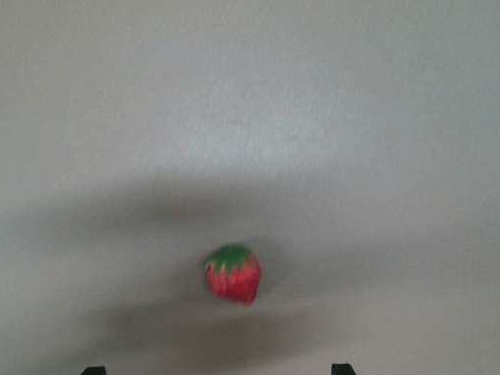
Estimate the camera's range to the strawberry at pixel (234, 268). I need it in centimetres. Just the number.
22.9
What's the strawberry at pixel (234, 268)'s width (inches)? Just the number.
1.3
